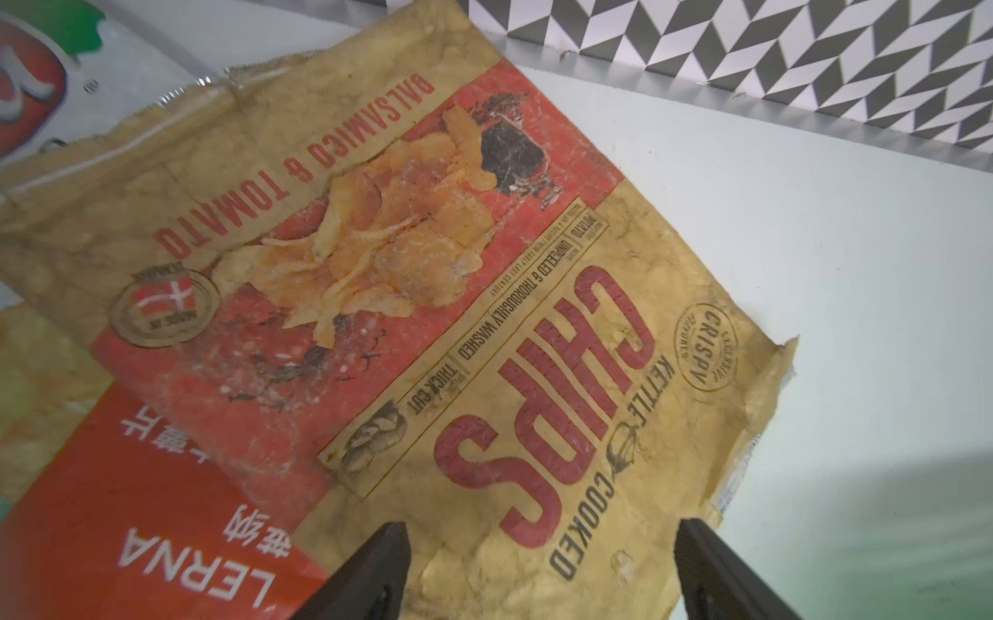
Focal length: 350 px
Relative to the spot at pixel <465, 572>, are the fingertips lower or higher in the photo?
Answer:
Higher.
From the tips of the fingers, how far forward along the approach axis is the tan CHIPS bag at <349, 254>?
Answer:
About 8.1 cm.
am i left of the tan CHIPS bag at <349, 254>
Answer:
No.
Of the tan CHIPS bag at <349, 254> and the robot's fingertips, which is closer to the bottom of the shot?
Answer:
The robot's fingertips.
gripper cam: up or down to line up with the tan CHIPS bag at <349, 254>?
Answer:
Up.
